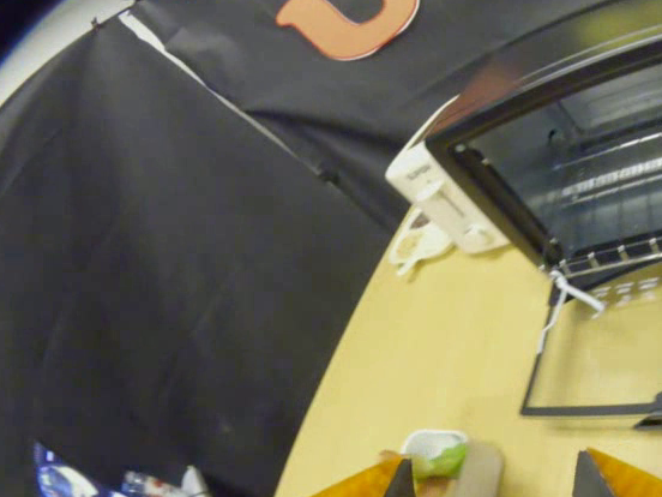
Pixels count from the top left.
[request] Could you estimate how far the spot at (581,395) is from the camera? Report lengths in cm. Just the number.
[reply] 23.0
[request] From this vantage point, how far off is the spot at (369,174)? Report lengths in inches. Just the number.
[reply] 37.7
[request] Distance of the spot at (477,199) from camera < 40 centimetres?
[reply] yes
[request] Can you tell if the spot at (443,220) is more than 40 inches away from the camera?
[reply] no
